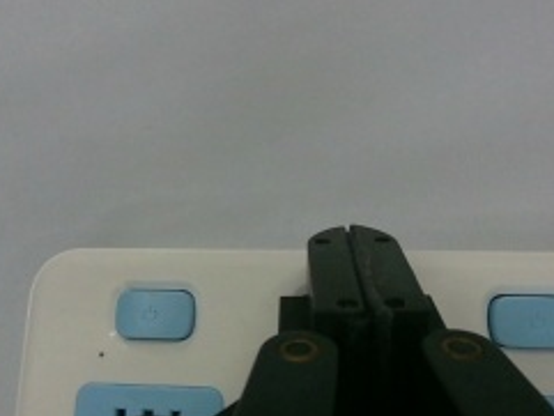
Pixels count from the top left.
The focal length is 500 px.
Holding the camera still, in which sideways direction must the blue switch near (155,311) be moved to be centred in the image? right
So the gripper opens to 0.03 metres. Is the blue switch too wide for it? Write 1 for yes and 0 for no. 0
